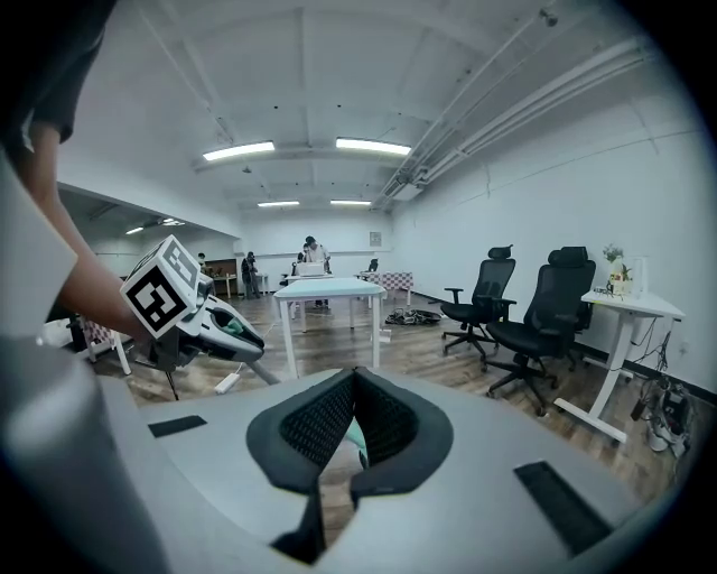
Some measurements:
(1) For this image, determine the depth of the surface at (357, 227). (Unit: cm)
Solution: Roughly 596 cm.
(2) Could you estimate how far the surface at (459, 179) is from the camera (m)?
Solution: 2.79 m.
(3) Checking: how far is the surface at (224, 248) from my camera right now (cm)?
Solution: 495 cm or so.
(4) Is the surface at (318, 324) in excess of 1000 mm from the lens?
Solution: yes
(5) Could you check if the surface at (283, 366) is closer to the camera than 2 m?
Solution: yes
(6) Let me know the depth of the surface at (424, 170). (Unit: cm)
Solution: 311 cm or so.
